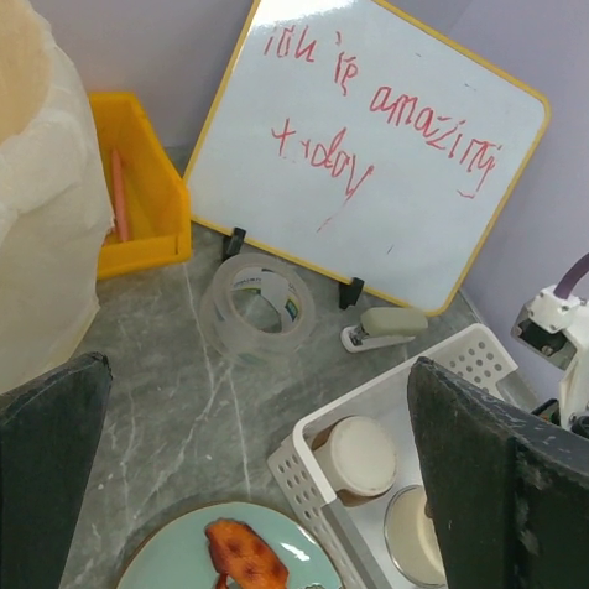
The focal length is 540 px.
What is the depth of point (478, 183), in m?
0.610
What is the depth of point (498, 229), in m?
0.736
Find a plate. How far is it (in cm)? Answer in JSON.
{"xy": [172, 568], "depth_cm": 40.2}
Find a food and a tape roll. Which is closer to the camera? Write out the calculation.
Food: pixel (245, 559), depth ≈ 40.9 cm
Tape roll: pixel (255, 277), depth ≈ 56.4 cm
Depths: 40.9 < 56.4
Closer: food
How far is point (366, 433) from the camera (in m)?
0.445
